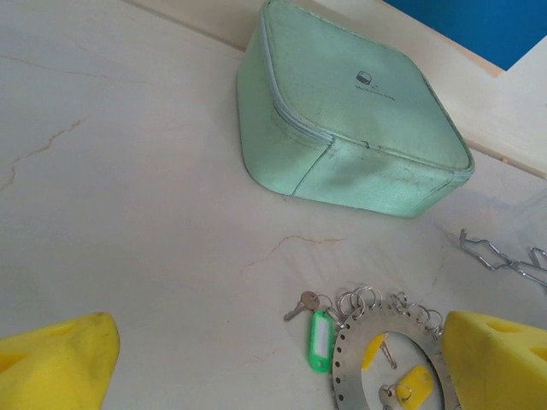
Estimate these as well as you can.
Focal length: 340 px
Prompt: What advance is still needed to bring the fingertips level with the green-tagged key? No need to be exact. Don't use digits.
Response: twelve centimetres

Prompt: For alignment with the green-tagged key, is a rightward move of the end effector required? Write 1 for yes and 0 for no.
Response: 1

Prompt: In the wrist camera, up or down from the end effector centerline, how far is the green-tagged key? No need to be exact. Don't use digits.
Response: fourteen centimetres down

